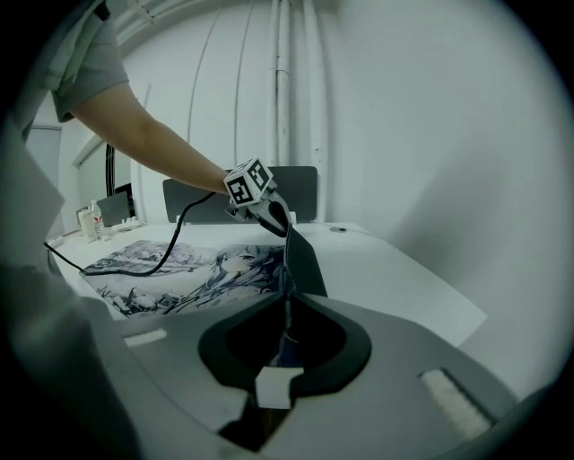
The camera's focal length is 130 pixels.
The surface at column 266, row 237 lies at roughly 45.6 cm from the camera.
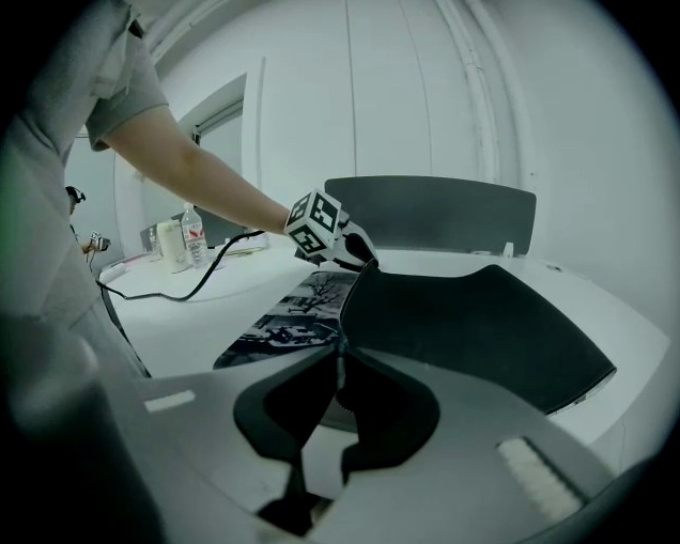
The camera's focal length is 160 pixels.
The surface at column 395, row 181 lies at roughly 47.5 cm from the camera.
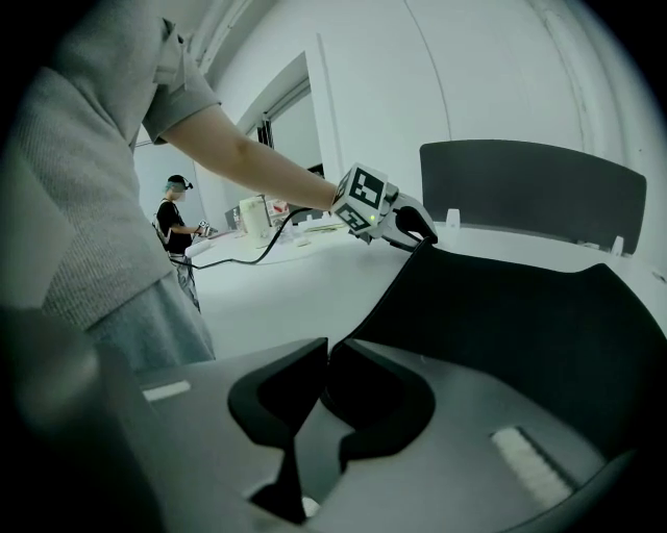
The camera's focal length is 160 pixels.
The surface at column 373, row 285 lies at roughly 22.3 cm from the camera.
